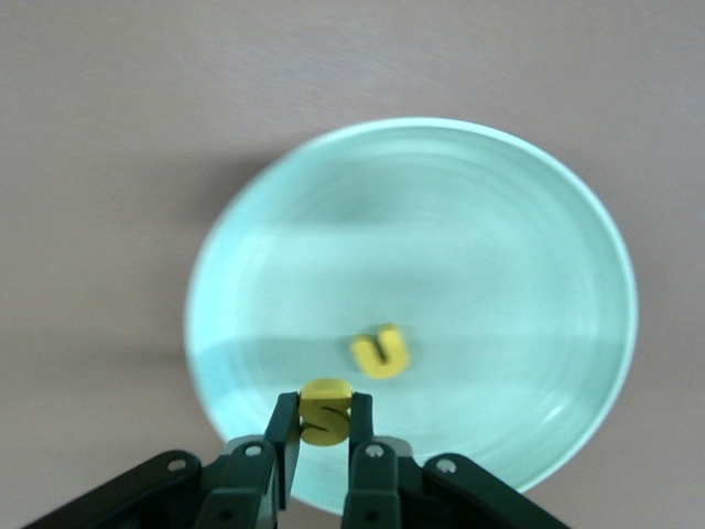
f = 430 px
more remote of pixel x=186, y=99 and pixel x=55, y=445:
pixel x=55, y=445
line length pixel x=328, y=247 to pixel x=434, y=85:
84 mm
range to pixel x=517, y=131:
187 mm
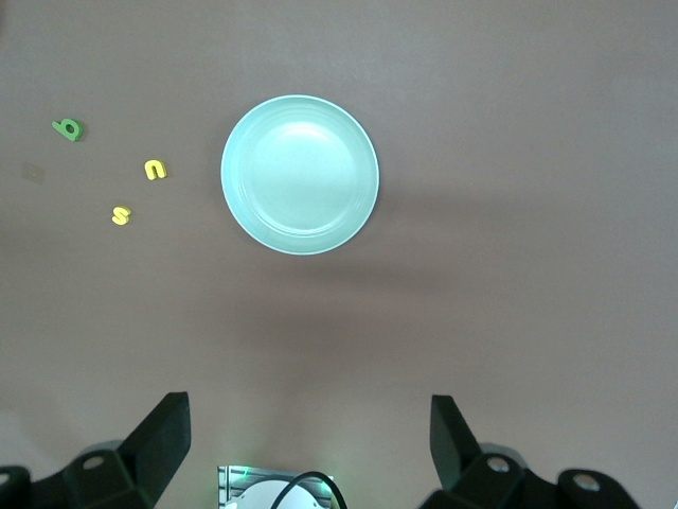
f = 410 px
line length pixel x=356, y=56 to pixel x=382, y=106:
66 mm
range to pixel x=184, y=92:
510 mm
